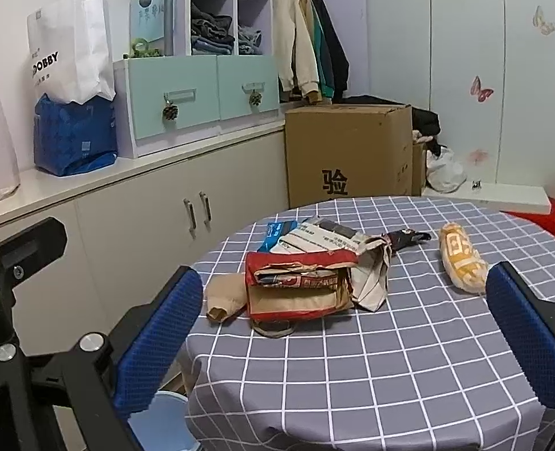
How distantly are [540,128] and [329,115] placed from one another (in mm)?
1131

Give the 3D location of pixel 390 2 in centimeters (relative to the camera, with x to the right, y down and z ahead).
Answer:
(56.8, -117.9, 153.4)

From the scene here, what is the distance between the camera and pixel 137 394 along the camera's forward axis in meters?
0.078

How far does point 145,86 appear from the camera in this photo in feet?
3.119

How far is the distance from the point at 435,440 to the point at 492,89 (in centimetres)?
176.1

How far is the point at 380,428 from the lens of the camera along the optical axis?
0.241m

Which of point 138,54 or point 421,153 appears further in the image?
point 421,153

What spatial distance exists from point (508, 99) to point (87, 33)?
1825 mm

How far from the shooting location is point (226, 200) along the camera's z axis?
120.8 centimetres

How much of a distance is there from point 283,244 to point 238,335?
0.419 ft

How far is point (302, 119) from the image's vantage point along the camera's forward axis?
4.332ft

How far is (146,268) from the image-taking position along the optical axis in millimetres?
968

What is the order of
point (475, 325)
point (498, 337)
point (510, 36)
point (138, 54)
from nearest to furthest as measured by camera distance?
point (498, 337) → point (475, 325) → point (138, 54) → point (510, 36)

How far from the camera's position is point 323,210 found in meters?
0.689

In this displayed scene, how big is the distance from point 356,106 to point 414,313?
1.120 m

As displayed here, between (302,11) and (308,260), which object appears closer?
(308,260)

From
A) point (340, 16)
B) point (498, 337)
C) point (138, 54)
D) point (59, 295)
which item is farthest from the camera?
point (340, 16)

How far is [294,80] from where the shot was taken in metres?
1.460

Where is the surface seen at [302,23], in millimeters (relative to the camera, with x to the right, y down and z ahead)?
(84, -893, 1387)

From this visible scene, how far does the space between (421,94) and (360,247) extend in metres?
1.561

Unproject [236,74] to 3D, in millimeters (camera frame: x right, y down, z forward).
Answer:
(-170, -560, 1249)

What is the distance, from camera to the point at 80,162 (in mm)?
888
